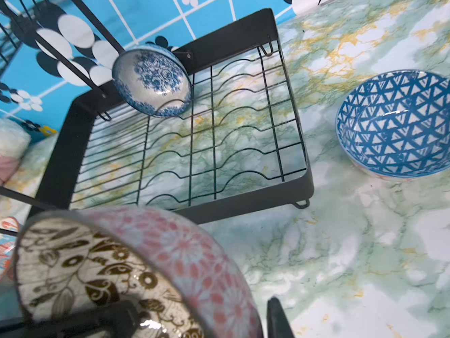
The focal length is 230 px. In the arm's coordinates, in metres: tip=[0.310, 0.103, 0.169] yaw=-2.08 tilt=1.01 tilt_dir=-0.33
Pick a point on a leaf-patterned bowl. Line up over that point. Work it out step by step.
Leaf-patterned bowl: at (98, 257)
Where the gripper would land: (291, 317)
Gap right in the image ≈ -0.079 m
Gap up in the image ≈ 0.024 m
Image right, in the arm's axes = (cos(yaw), sin(yaw)) = (cos(-2.08), sin(-2.08)) = (-0.487, -0.873)
Image up, in the arm's axes = (-sin(yaw), cos(yaw)) = (0.873, -0.487)
Move = gap right * image right + gap up * image up = -0.079 * (-0.487, -0.873) + 0.024 * (0.873, -0.487) = (0.059, 0.057) m
Target = tip + move = (0.310, 0.103) + (0.059, 0.057) = (0.369, 0.160) m
Length of the move = sqrt(0.059^2 + 0.057^2) = 0.082 m
Lined up to begin with (within 0.02 m)? 0.082 >= 0.02, so no
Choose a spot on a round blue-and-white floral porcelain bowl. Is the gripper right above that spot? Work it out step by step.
Round blue-and-white floral porcelain bowl: at (150, 75)
Where the gripper would land: (291, 317)
Gap right in the image ≈ -0.194 m
Gap up in the image ≈ 0.326 m
Image right, in the arm's axes = (cos(yaw), sin(yaw)) = (cos(-2.08), sin(-2.08)) = (-0.487, -0.873)
Image up, in the arm's axes = (-sin(yaw), cos(yaw)) = (0.873, -0.487)
Move = gap right * image right + gap up * image up = -0.194 * (-0.487, -0.873) + 0.326 * (0.873, -0.487) = (0.379, 0.011) m
Target = tip + move = (0.310, 0.103) + (0.379, 0.011) = (0.689, 0.114) m
Length of the move = sqrt(0.379^2 + 0.011^2) = 0.379 m
Lined up (within 0.02 m)? 0.379 >= 0.02, so no
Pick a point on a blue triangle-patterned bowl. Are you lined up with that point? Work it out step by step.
Blue triangle-patterned bowl: at (409, 117)
Where the gripper would land: (291, 317)
Gap right in the image ≈ 0.152 m
Gap up in the image ≈ 0.186 m
Image right, in the arm's axes = (cos(yaw), sin(yaw)) = (cos(-2.08), sin(-2.08)) = (-0.487, -0.873)
Image up, in the arm's axes = (-sin(yaw), cos(yaw)) = (0.873, -0.487)
Move = gap right * image right + gap up * image up = 0.152 * (-0.487, -0.873) + 0.186 * (0.873, -0.487) = (0.088, -0.223) m
Target = tip + move = (0.310, 0.103) + (0.088, -0.223) = (0.398, -0.120) m
Length of the move = sqrt(0.088^2 + (-0.223)^2) = 0.240 m
Lined up (within 0.02 m)? 0.240 >= 0.02, so no
